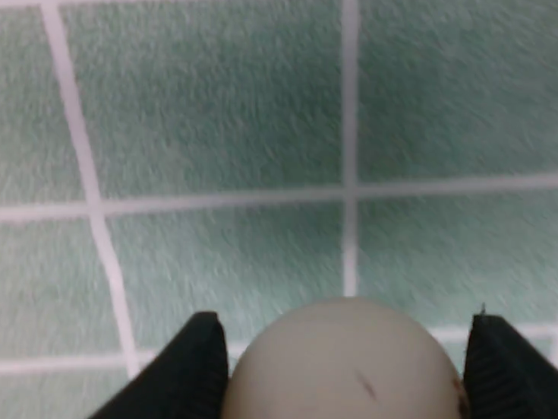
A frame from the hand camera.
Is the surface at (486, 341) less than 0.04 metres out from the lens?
nope
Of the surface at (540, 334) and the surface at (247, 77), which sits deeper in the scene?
the surface at (540, 334)
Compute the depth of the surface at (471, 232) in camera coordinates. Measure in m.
0.113 metres
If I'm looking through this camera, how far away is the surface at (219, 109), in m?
0.104 metres
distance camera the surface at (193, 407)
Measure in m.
0.094 metres
